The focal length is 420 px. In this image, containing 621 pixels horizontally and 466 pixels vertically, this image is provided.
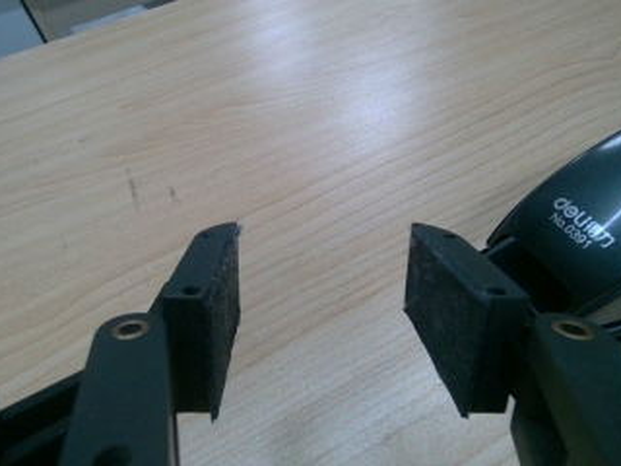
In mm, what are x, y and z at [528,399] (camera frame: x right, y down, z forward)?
(35, 27, 71)

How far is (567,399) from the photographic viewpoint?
0.190 ft

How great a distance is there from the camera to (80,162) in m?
0.26

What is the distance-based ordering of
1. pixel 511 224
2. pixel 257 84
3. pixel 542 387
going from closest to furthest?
1. pixel 542 387
2. pixel 511 224
3. pixel 257 84

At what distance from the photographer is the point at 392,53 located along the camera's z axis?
12.37 inches

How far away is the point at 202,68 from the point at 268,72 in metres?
0.06

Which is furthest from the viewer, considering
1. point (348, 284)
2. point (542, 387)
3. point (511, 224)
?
point (348, 284)

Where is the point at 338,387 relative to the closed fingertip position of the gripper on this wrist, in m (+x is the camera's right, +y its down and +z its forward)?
(0.009, 0.049, 0.042)

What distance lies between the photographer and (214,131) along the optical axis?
0.889 feet

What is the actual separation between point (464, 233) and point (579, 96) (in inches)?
5.27

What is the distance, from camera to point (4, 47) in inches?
42.17

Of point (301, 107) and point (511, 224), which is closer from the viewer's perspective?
point (511, 224)

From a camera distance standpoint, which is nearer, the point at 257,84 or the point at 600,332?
the point at 600,332

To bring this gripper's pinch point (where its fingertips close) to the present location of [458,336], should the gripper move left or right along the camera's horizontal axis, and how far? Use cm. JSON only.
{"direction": "right", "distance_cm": 2.7}

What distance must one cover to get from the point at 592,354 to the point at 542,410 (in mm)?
12

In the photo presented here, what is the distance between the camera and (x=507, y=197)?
21.1 cm

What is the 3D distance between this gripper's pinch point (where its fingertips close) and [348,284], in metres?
0.07

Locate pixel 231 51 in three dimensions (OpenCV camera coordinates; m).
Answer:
(-0.065, -0.150, 0.343)

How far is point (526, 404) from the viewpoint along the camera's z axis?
0.07 metres

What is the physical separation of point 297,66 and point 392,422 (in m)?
0.26

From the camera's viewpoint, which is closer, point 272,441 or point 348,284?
point 272,441

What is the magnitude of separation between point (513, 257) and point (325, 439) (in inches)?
3.41

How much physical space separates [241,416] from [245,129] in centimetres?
17.9

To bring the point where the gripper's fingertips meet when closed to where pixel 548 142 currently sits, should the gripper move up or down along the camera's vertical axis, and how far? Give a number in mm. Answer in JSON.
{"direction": "up", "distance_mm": 56}

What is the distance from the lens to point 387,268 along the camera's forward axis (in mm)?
189

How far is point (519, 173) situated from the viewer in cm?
22.1

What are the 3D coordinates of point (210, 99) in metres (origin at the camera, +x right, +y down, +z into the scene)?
(-0.072, -0.095, 0.297)
